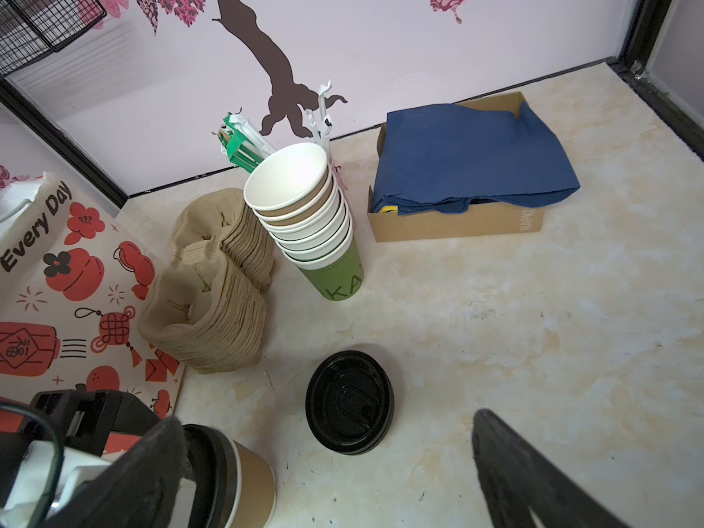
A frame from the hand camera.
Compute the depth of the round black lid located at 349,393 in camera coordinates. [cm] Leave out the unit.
32.1
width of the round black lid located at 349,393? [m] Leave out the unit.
0.093
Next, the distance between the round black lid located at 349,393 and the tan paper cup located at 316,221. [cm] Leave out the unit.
17.4
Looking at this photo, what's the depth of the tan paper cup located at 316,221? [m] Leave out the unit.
0.285
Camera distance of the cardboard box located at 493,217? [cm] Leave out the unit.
36.2
